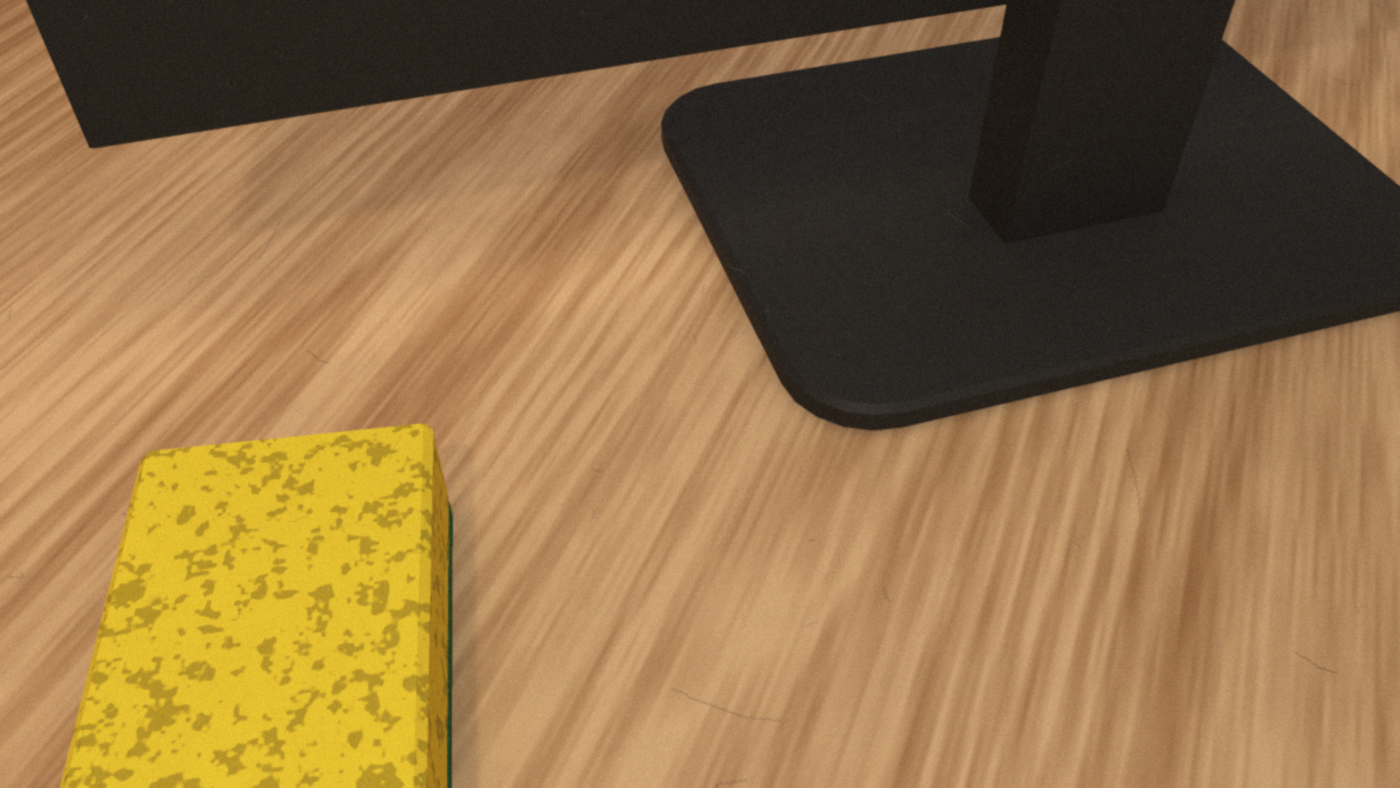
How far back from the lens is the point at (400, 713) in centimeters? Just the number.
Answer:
22.6
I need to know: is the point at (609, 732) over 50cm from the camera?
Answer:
No
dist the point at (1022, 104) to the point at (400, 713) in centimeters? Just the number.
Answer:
23.3
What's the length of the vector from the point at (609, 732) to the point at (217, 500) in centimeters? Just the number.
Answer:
10.0
